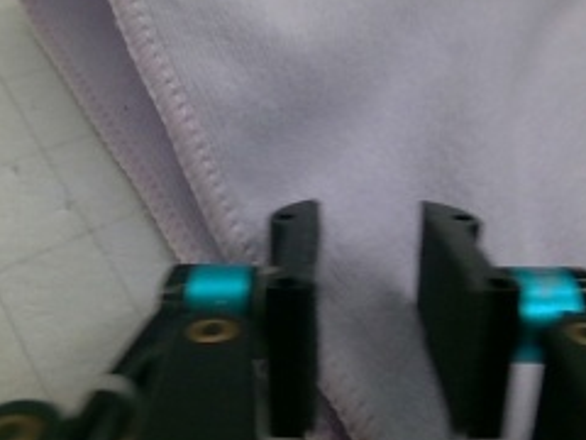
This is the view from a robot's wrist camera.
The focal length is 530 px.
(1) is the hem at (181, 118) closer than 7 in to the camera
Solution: Yes.
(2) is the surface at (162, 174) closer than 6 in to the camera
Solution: Yes.
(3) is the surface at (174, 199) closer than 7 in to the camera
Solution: Yes.
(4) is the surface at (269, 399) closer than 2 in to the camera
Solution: No.
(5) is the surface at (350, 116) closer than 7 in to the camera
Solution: Yes.
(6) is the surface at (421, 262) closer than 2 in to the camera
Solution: No.
